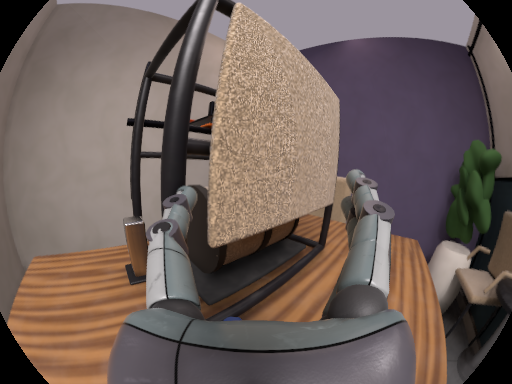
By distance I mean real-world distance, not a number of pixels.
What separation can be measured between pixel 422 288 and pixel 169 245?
0.537m

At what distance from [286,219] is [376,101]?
1946 millimetres

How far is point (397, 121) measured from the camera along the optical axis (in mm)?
1215

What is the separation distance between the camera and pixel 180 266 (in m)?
0.061

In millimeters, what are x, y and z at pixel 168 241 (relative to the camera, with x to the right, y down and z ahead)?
(-42, 24, 71)

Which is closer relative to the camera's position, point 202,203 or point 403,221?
point 202,203

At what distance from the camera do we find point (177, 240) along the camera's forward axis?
8.0cm

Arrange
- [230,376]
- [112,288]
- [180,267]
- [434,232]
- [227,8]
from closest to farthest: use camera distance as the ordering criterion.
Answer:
[230,376]
[180,267]
[227,8]
[112,288]
[434,232]

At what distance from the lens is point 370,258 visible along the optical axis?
4.3cm

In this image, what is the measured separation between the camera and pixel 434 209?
1.008 metres

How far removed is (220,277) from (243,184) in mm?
225

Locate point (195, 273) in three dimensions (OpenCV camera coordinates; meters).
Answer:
(-0.122, 0.165, 0.302)

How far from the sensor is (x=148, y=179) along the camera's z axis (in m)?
1.483

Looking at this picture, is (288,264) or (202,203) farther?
(288,264)

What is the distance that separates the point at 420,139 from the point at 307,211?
1804 millimetres

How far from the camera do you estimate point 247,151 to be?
0.172 m

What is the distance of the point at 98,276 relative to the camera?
0.227m

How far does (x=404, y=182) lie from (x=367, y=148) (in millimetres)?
537

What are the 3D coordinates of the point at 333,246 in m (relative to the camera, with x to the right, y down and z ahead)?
(0.266, 0.187, 0.522)

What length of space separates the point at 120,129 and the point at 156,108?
430mm

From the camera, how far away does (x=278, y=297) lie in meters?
0.288

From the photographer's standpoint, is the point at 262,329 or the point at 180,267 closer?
the point at 262,329

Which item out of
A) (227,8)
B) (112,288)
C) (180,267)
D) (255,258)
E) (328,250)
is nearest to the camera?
(180,267)
